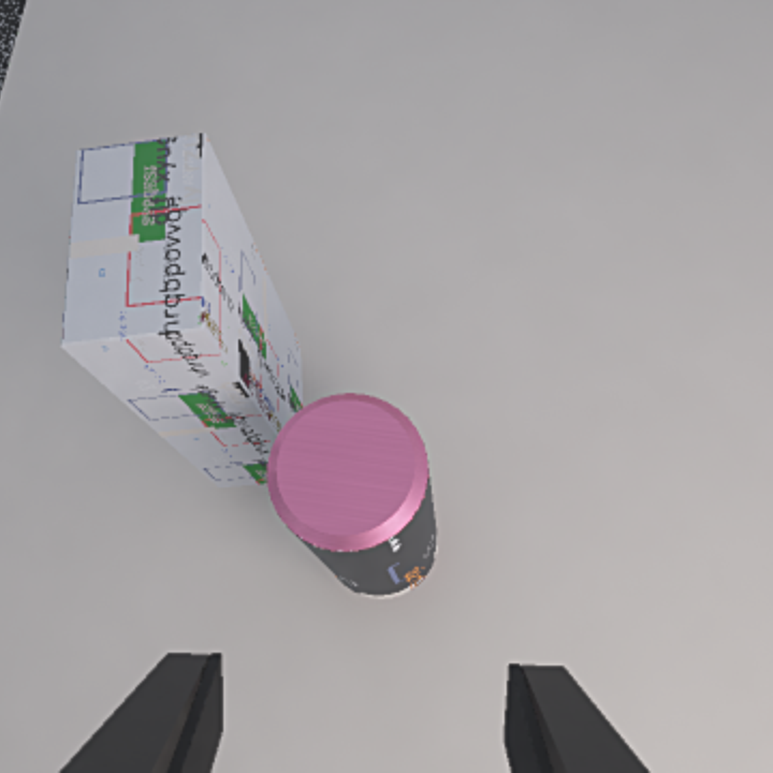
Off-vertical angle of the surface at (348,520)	90 degrees
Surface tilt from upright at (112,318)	90 degrees
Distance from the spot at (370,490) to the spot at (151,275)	10 cm
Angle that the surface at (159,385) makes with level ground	90 degrees
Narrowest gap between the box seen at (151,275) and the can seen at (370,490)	2 cm
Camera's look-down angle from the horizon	68 degrees
